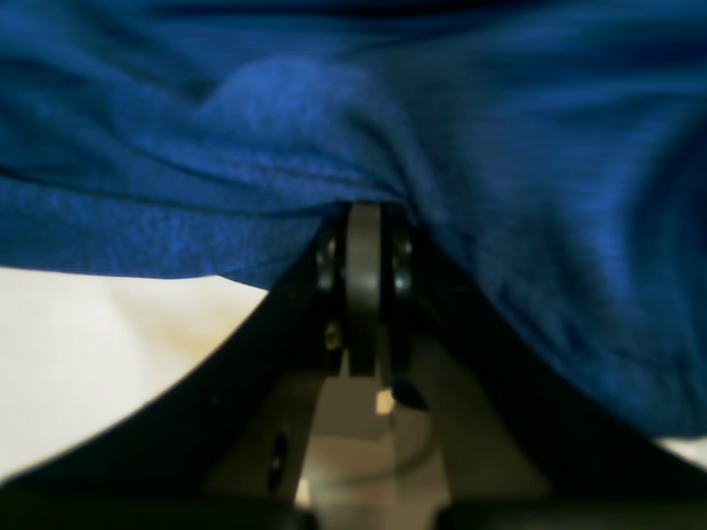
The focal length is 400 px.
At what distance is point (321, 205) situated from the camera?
109 millimetres

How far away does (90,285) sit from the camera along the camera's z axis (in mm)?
128

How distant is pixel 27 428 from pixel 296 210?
13.1 cm

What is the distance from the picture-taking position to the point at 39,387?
143 millimetres

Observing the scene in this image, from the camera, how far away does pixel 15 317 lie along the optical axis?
13.9cm

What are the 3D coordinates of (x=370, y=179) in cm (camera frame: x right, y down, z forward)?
(0.5, -2.3, 10.7)

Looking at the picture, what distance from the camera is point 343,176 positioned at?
0.108 metres

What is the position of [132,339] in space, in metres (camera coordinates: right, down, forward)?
(-0.069, 0.023, 0.130)

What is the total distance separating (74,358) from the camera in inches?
5.39

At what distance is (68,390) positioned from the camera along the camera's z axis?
0.141 meters

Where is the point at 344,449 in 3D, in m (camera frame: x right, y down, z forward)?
(-0.003, 0.056, 0.122)

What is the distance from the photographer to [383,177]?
10.7cm

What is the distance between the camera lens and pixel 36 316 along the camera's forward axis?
0.137m
